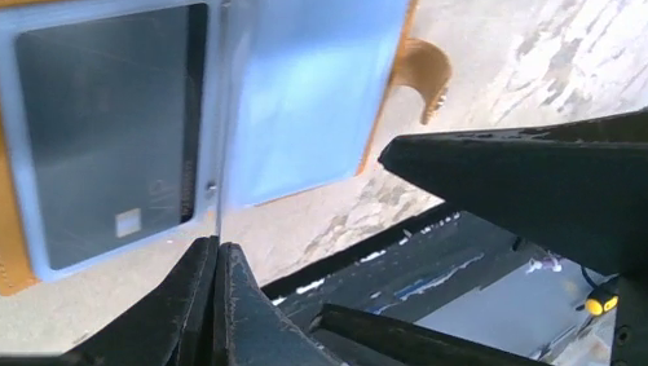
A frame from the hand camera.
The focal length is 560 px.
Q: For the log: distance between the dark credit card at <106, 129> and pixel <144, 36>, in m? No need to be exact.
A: 0.03 m.
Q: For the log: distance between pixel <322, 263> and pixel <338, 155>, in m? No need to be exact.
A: 0.10 m.
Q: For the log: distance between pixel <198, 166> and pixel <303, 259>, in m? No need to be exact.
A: 0.12 m.
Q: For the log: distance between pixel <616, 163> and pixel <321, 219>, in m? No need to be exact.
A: 0.16 m.
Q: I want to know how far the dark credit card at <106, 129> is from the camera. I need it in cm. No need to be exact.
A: 16 cm.
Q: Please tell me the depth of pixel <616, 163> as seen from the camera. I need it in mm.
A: 133 mm.
